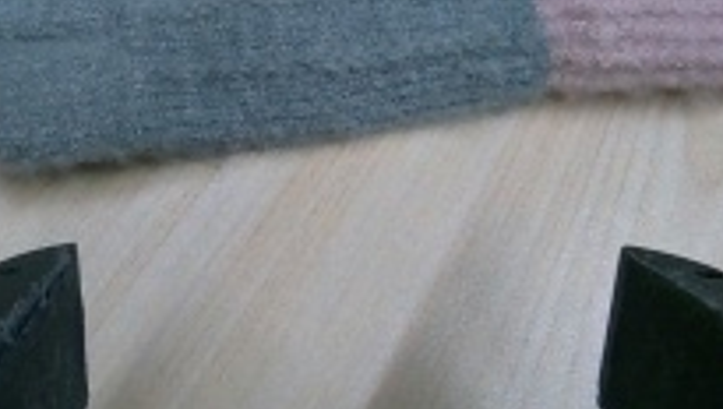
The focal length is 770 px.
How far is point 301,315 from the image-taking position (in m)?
0.125

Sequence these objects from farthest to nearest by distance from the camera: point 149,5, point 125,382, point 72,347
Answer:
point 149,5 > point 125,382 > point 72,347

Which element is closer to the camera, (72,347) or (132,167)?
(72,347)

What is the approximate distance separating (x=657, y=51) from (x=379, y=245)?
0.214 ft

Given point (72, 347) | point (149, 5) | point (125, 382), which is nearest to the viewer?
point (72, 347)

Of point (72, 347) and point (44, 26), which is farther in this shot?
point (44, 26)

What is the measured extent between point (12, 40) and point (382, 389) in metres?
0.085

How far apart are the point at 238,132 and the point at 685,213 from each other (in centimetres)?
8.5

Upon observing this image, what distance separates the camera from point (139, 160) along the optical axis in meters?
0.130

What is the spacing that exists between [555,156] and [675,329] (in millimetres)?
67

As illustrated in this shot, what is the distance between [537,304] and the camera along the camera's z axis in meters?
0.135

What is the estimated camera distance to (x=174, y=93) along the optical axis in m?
0.130

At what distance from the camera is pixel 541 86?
14.8cm

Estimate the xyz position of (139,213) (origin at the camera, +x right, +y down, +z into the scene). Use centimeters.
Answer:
(-3.8, 0.2, 12.6)

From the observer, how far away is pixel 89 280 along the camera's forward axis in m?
0.119

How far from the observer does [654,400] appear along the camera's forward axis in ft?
0.294

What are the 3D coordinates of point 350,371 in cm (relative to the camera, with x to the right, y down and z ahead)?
(-0.2, 2.7, 12.2)

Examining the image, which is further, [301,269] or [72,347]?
[301,269]

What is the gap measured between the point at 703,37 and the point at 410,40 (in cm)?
5.6

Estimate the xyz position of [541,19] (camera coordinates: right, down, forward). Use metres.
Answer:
(0.032, -0.034, 0.147)

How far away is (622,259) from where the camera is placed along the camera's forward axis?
96mm

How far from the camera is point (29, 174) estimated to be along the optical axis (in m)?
0.125

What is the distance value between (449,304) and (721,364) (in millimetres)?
56
